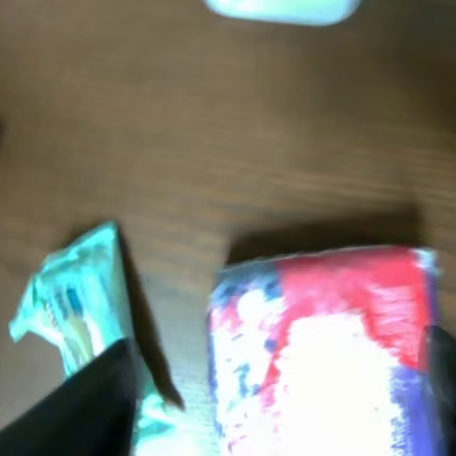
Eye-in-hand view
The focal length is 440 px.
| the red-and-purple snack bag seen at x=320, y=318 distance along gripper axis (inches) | 4 |
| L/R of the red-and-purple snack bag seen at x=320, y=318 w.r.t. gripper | right |
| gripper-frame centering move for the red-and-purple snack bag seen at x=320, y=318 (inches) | 1 right, 3 down |
